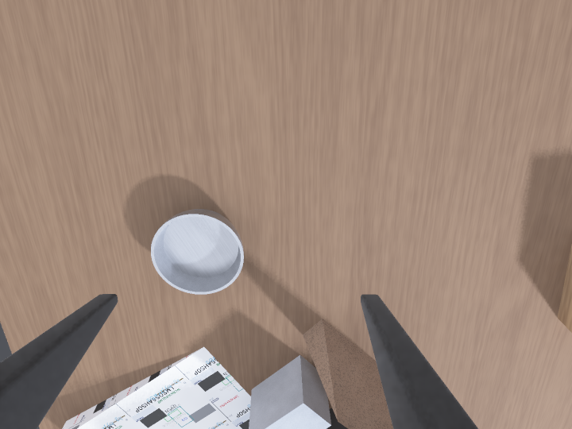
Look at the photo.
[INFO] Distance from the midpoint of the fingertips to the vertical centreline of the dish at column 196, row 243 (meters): 0.076
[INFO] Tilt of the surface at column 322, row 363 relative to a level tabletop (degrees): 90
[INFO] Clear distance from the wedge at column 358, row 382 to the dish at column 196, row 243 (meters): 0.088
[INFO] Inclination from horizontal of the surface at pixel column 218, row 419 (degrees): 8
